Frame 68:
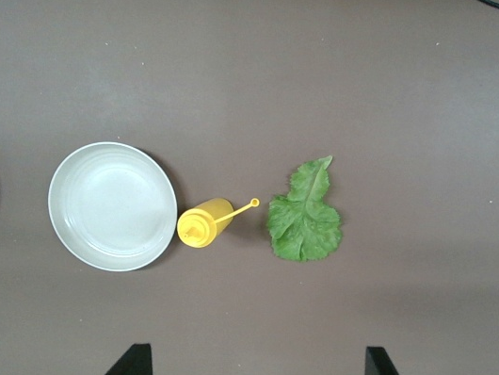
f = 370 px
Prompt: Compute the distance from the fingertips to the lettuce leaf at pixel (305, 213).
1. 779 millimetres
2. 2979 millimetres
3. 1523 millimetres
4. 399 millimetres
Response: 4

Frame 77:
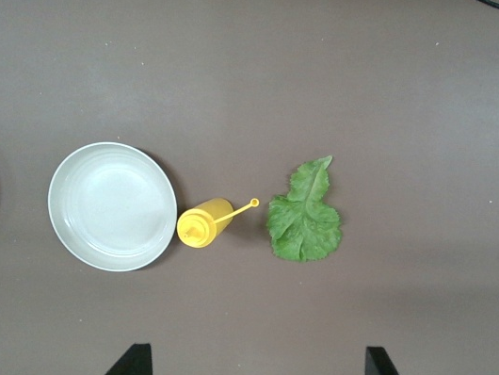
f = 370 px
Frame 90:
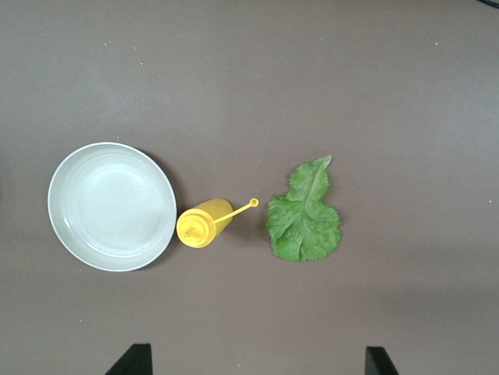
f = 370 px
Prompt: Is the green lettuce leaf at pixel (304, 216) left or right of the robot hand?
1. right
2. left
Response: 1

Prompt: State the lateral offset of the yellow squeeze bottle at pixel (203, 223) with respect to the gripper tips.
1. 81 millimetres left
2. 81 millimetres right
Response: 1

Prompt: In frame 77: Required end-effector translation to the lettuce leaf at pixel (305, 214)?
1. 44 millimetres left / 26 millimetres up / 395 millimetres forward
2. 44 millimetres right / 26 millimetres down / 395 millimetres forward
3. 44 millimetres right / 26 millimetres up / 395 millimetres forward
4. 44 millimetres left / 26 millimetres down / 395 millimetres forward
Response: 3

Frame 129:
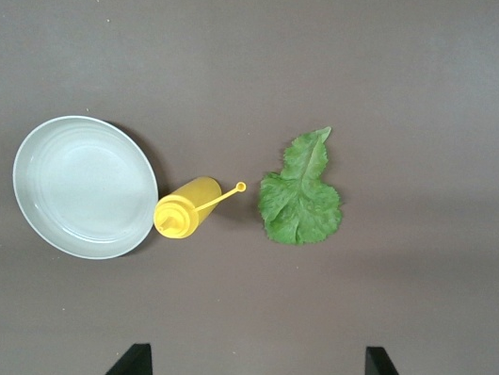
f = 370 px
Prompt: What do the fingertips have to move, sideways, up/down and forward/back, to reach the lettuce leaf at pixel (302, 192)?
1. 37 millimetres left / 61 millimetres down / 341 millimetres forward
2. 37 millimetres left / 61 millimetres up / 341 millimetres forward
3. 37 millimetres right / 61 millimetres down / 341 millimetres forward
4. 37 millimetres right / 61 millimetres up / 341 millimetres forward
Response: 4

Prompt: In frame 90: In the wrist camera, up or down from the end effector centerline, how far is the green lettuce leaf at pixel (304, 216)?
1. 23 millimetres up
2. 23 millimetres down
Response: 1

